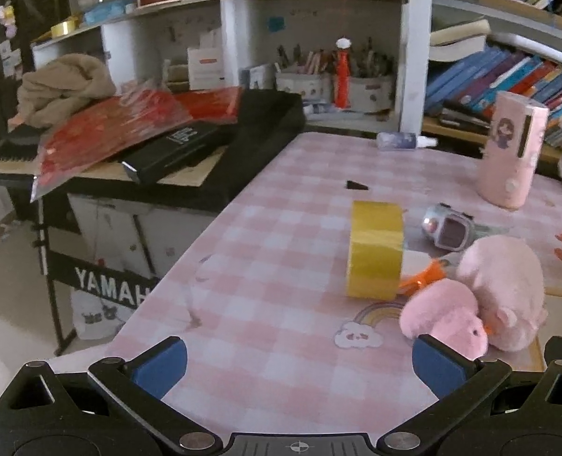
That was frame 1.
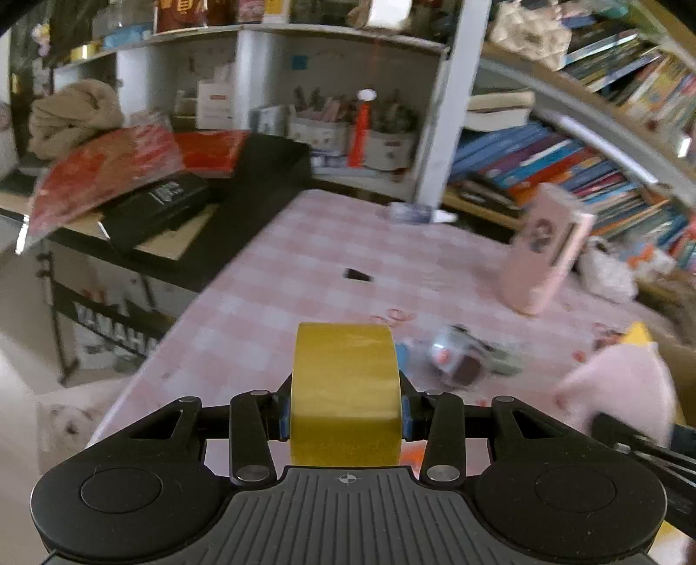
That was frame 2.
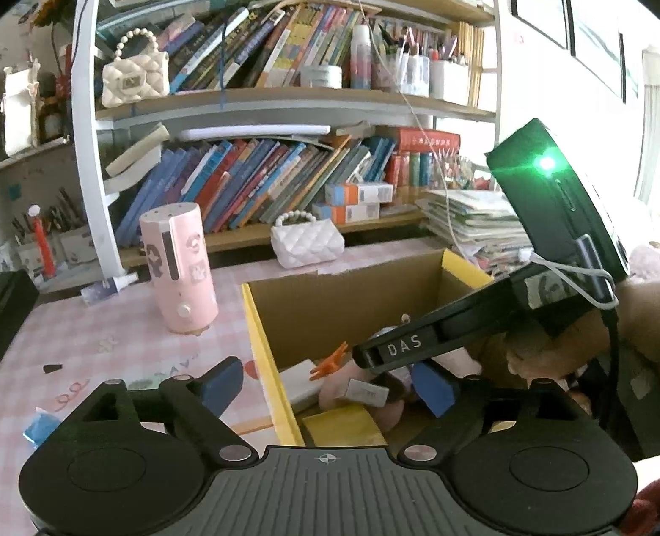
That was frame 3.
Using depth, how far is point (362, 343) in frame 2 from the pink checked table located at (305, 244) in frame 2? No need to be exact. 33 centimetres
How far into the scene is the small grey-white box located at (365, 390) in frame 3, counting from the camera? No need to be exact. 21 centimetres
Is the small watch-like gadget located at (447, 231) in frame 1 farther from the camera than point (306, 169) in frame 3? no
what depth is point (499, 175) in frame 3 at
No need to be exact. 11 centimetres
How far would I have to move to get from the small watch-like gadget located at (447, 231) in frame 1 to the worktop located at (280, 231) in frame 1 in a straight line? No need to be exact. 19 centimetres
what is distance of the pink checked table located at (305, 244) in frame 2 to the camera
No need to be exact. 43 centimetres
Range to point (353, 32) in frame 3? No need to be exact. 54 centimetres
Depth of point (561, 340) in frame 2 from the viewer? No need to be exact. 37 centimetres
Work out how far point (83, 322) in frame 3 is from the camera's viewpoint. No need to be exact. 40 centimetres
